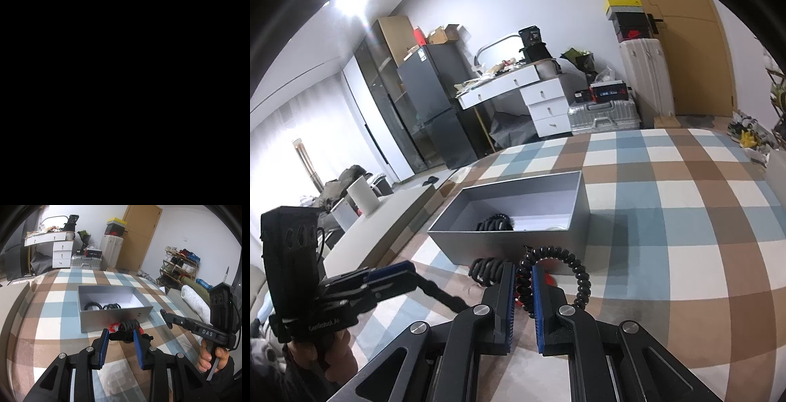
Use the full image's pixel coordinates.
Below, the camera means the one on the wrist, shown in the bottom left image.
camera-to-grey open box at (x=115, y=317) distance - 198 mm.
camera-to-black hair clip at (x=128, y=335) distance - 125 mm.
camera-to-point (x=66, y=284) distance - 312 mm.
camera-to-point (x=99, y=325) distance - 195 mm.
camera-to-point (x=182, y=322) distance - 151 mm.
camera-to-point (x=98, y=297) distance - 260 mm.
